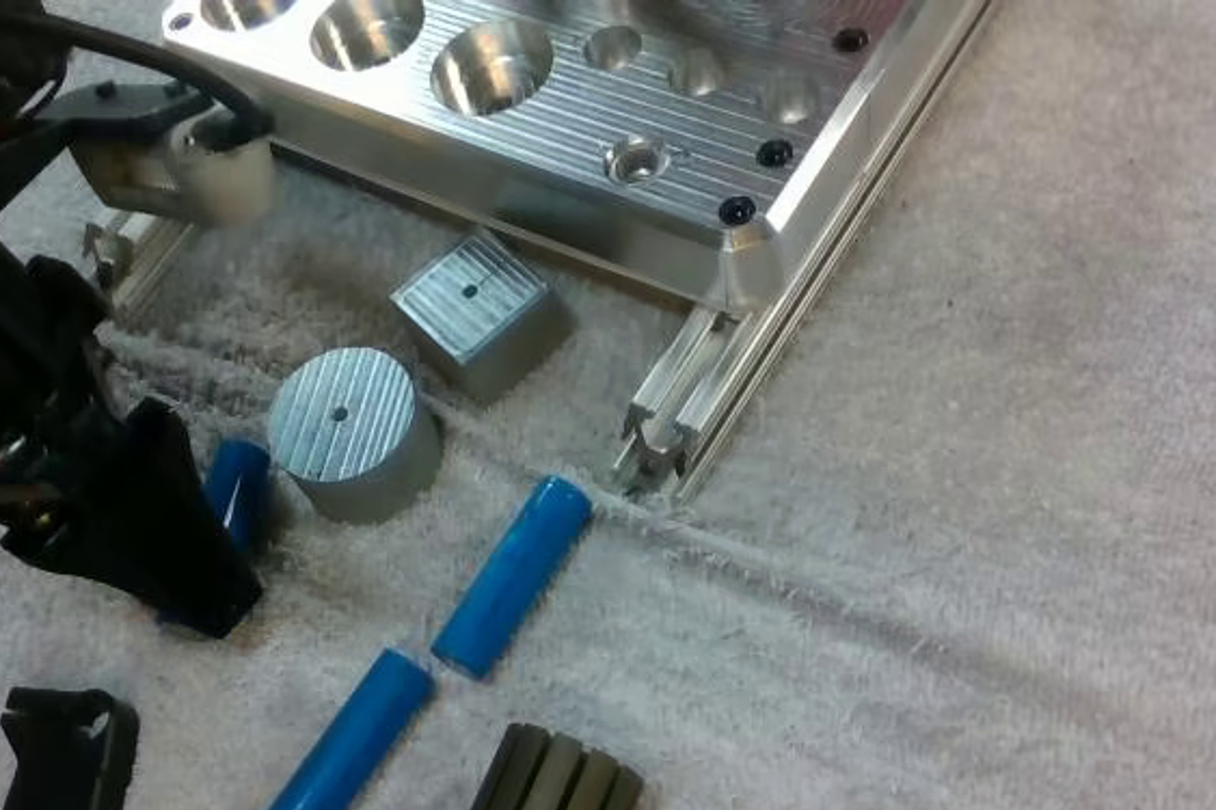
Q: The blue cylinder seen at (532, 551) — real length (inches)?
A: 2.6 in.
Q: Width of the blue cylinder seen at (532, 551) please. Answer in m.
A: 0.019 m.
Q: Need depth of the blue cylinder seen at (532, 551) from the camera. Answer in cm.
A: 38.9 cm.
